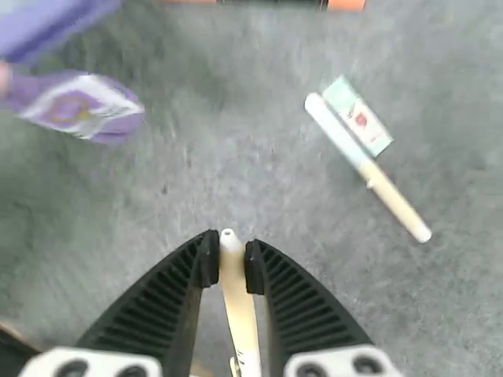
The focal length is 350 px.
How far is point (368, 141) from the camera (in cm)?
26.2
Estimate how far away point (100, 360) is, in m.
0.071
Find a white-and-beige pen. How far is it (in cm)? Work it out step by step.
Pixel: (376, 180)
Opposite edges: (307, 96), (426, 241)
Span in pixels = √((426 - 307)² + (241 - 96)²) = 188 px
Actual span ≈ 14.4 cm
Depth = focal length × actual span / span in pixels = 350 × 14.4 / 188 = 26.8 cm
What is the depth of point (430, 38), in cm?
25.5
